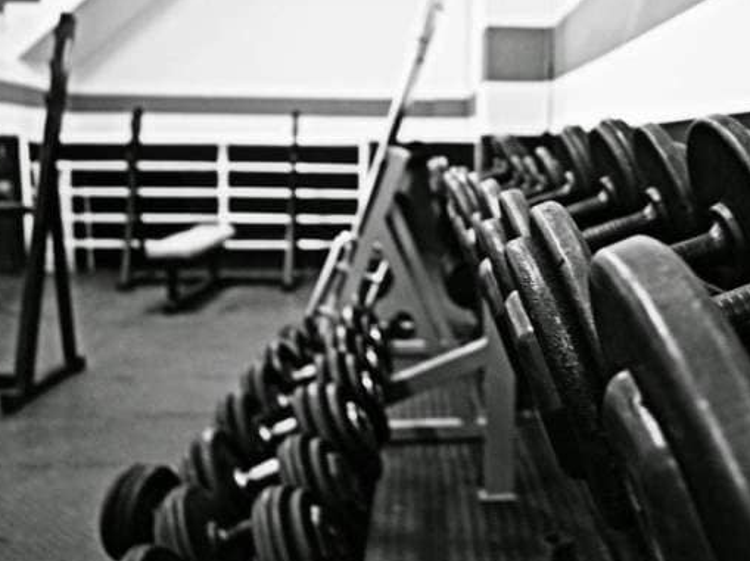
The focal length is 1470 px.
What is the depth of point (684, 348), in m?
0.785
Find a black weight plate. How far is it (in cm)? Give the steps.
Position in the image: (569, 374)
Edges: (522, 239), (625, 524)
Size in pixels = sqrt((625 - 522)^2 + (524 - 239)^2) = 303 px
Real size: about 22.8 cm
Depth = focal length * real size / size in pixels = 1470 * 22.8 / 303 = 110.6 cm
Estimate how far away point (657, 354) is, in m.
0.789
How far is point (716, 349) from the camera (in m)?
0.786
